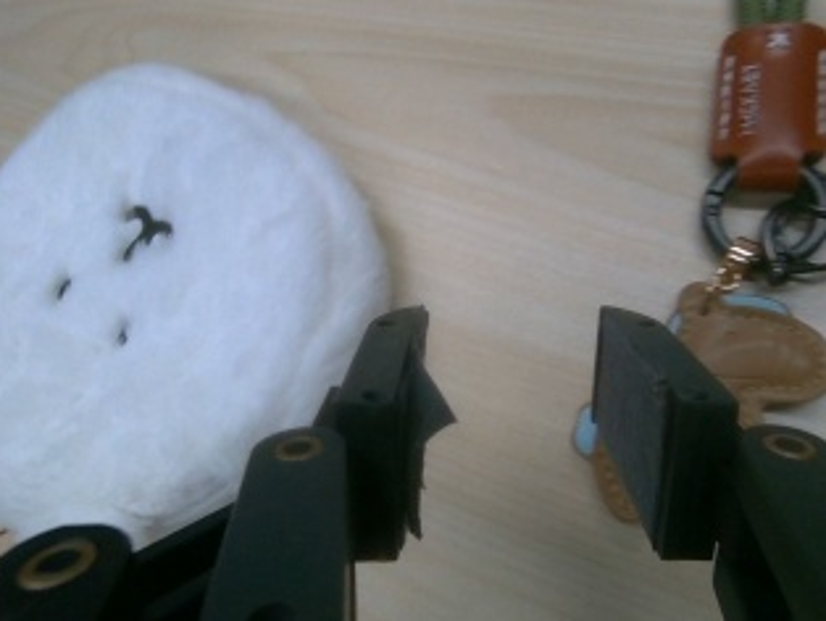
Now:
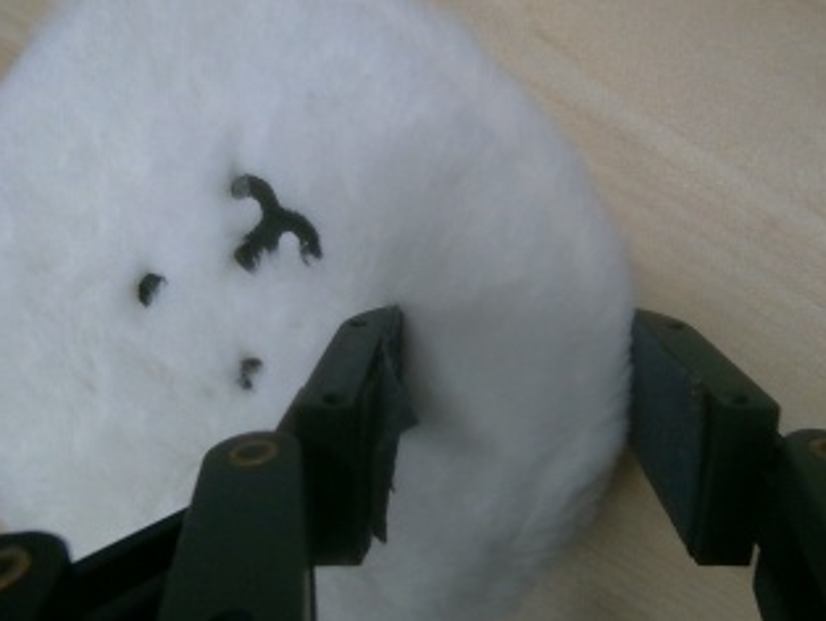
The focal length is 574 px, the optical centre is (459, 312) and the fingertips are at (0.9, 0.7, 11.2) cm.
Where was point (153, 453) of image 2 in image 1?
[50, 392]
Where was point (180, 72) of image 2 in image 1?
[96, 151]
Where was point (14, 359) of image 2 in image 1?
out of view
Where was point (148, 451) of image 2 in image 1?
[47, 390]
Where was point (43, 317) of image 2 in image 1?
out of view
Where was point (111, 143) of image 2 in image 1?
[50, 200]
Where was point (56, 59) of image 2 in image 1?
[22, 159]
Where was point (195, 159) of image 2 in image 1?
[101, 198]
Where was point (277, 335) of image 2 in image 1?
[144, 301]
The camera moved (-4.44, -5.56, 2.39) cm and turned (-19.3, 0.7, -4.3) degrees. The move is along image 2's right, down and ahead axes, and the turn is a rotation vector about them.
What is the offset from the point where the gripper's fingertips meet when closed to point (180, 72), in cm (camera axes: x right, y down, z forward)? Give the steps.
Same point in image 1: (96, 151)
Lens distortion: small
With the camera's turn undone = (96, 151) rotated by (19.3, -0.7, 4.3) degrees = (41, -127)
Parallax in y = -127 - 72 = -199 px
Pixels from centre = -127 - 312 = -439 px
Depth = (focal length * move down - pixels from centre * move ahead) / parallax = (574 * (-5.56) - (-439) * 2.39) / (-199) = (-3191.44 - (-1049.21)) / (-199) = -2142.23 / (-199) = 10.8 cm
Right of the camera = (x - centre x) * depth / focal length = (180 - 459) * 10.8 / 574 = -5.2 cm
Down from the camera = (y - centre y) * depth / focal length = (72 - 312) * 10.8 / 574 = -4.5 cm
Offset = (right, down, depth) - fingertips = (-5.2, -4.5, 10.8) - (0.9, 0.7, 11.2) = (-6.1, -5.2, -0.4) cm
Between the fingers? no
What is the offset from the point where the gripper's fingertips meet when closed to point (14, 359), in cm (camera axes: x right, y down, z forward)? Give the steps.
Same point in image 1: out of view, so can't triangulate
Depth: about 12.0 cm
Right of the camera = (x - centre x) * depth / focal length = (14 - 459) * 12.0 / 574 = -9.3 cm
Down from the camera = (y - centre y) * depth / focal length = (359 - 312) * 12.0 / 574 = 1.0 cm
Offset = (right, down, depth) - fingertips = (-9.3, 1.0, 12.0) - (0.9, 0.7, 11.2) = (-10.2, 0.3, 0.8) cm
Between the fingers? no
